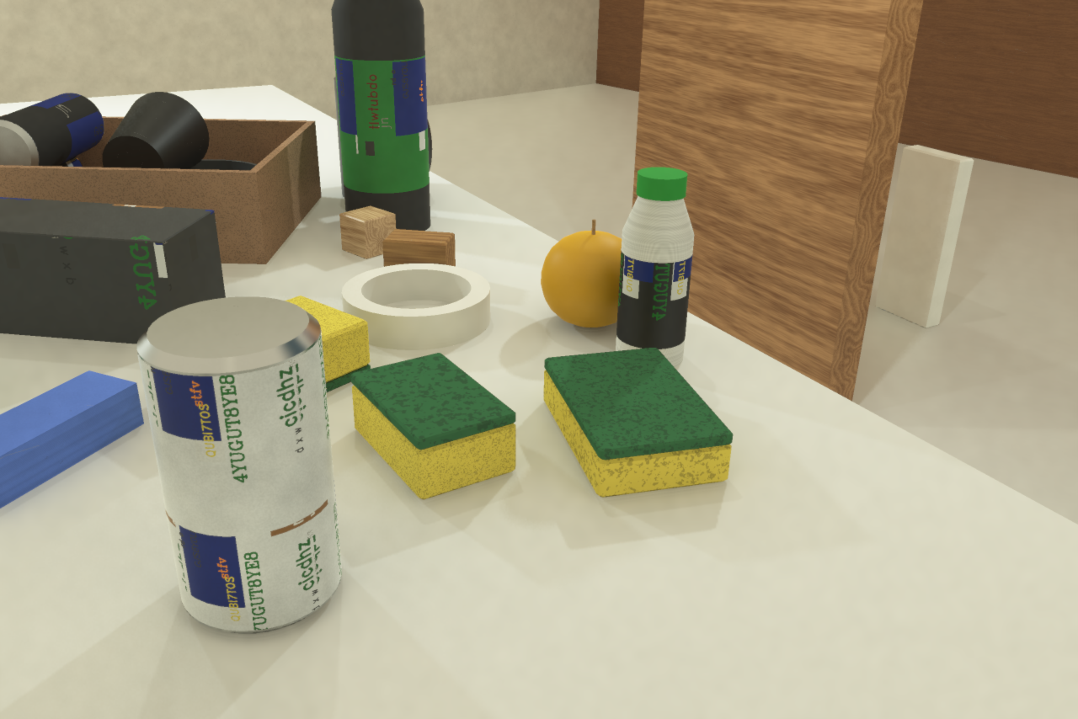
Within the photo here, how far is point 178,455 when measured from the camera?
1.139 feet

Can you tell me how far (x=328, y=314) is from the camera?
23.20 inches

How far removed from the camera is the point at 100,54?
3644 mm

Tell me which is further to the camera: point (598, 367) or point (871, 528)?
point (598, 367)

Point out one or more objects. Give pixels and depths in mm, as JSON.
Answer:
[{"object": "bottle", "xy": [656, 266], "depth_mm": 578}]

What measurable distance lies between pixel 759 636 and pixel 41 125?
0.72 meters

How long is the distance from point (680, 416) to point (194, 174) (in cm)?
45.6

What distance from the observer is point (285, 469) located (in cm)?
35.6

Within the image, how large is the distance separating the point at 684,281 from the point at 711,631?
0.840ft

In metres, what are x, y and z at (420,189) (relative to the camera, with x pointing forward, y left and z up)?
(0.841, 0.104, 0.149)

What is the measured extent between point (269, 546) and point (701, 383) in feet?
1.02

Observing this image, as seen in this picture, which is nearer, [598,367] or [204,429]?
[204,429]

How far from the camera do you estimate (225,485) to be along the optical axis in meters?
0.35

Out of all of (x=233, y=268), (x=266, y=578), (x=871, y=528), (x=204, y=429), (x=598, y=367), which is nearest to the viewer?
(x=204, y=429)

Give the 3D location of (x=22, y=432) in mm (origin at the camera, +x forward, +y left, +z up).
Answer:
(474, 256, -36)

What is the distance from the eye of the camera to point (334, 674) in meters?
0.36

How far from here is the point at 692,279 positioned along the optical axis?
6.896ft

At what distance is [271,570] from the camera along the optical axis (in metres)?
0.37
